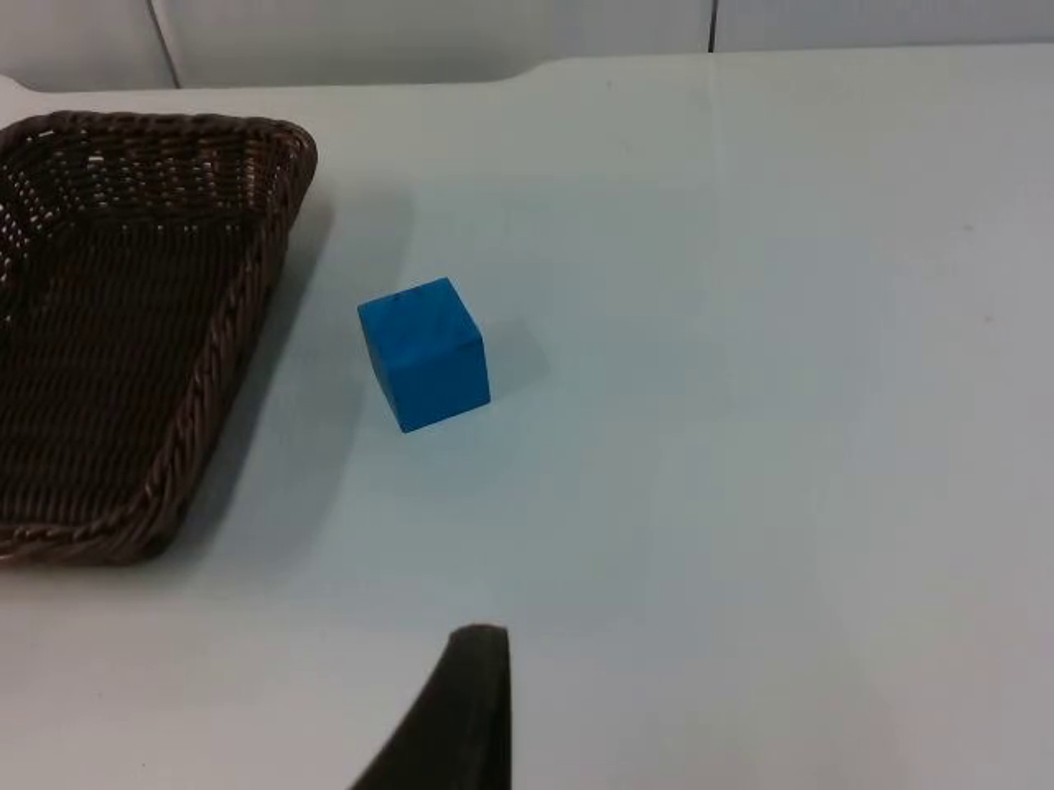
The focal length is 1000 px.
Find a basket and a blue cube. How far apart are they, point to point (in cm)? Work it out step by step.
Basket: pixel (134, 329), depth ≈ 55.2 cm
Blue cube: pixel (425, 353), depth ≈ 47.5 cm
Difference in the image plane ≈ 16.7 cm
Depth difference = 55.2 - 47.5 = 7.7 cm
Straight-line distance = sqrt(difference in the image plane^2 + depth difference^2) = sqrt(16.7^2 + 7.7^2) = 18.4 cm
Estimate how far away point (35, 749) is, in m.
0.411
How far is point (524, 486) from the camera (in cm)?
48.3
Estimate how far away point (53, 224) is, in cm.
59.3
